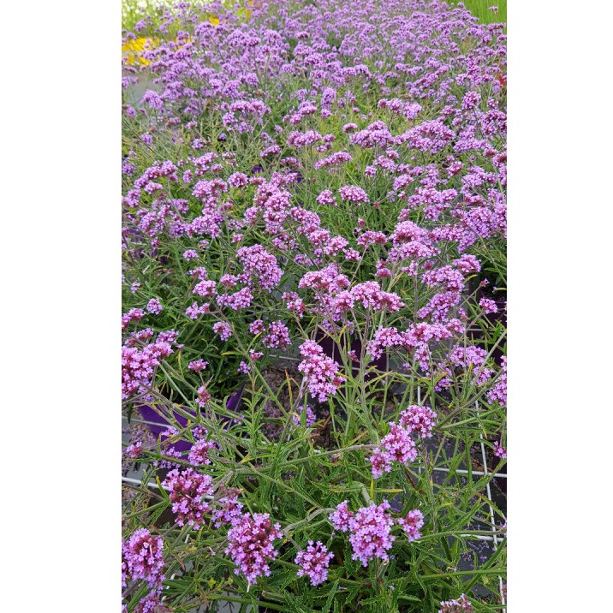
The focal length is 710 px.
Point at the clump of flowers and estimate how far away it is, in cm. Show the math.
Position in the image: (252, 544)
Edge pixels: (248, 583), (257, 514)
Apparent size = √((257 - 248)² + (583 - 514)²) = 70 px
Real size ≈ 5.3 cm
Distance = focal length × real size / apparent size = 710 × 5.3 / 70 = 53.8 cm
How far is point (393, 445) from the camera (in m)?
0.563
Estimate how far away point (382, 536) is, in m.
0.528
